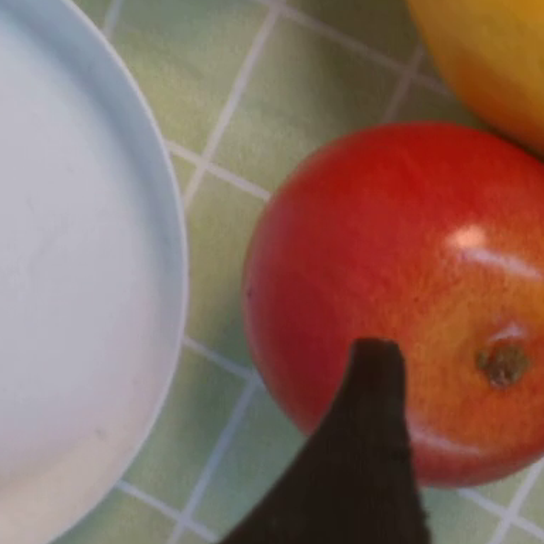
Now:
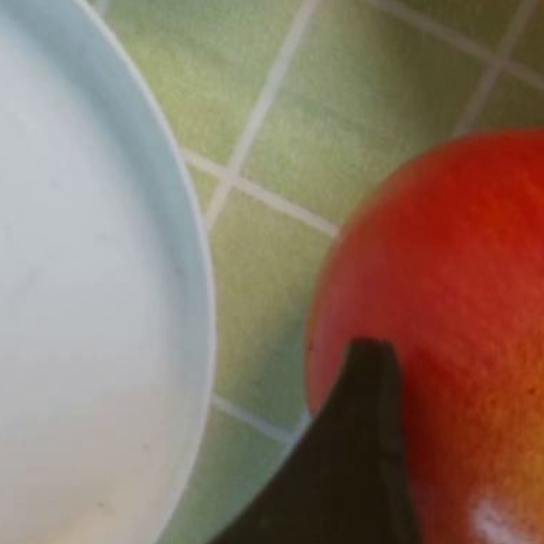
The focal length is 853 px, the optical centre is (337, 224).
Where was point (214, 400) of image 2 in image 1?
[187, 343]
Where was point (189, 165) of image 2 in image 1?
[172, 154]
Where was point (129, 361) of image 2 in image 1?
[122, 311]
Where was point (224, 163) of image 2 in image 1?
[200, 153]
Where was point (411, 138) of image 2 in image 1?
[343, 132]
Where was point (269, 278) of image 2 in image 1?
[234, 244]
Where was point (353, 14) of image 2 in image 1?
[298, 38]
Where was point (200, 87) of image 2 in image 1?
[181, 94]
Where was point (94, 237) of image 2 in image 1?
[97, 211]
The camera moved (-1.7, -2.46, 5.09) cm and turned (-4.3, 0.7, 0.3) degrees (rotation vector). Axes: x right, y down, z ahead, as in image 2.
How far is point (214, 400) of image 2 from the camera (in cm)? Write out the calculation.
Same point in image 1: (187, 343)
Lens distortion: small
Corrected for the turn = (187, 343) rotated by (4.3, -0.7, -0.3) degrees = (178, 279)
Shift in y = 279 − 400 = -121 px
Pixels from centre = 279 − 224 = 55 px
Depth = (focal length × move down − pixels from centre × move ahead) ÷ shift = (853 × (-2.46) − 55 × 5.09) ÷ (-121) = (-2098.38 − 279.95) ÷ (-121) = -2378.33 ÷ (-121) = 19.7 cm
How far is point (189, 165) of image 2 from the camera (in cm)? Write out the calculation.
Same point in image 1: (172, 154)
Lens distortion: small
Corrected for the turn = (172, 154) rotated by (4.3, -0.7, -0.3) degrees = (159, 90)
Shift in y = 90 − 165 = -75 px
Pixels from centre = 90 − 224 = -134 px
Depth = (focal length × move down − pixels from centre × move ahead) ÷ shift = (853 × (-2.46) − (-134) × 5.09) ÷ (-75) = (-2098.38 − (-682.06)) ÷ (-75) = -1416.32 ÷ (-75) = 18.9 cm
